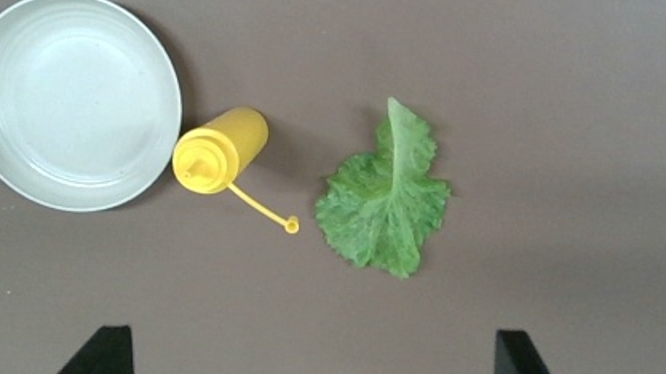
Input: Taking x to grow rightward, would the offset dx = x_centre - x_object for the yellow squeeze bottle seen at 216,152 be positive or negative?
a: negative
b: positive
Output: b: positive
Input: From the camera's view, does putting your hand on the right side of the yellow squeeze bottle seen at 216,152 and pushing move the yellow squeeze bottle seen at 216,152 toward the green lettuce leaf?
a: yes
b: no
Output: b: no
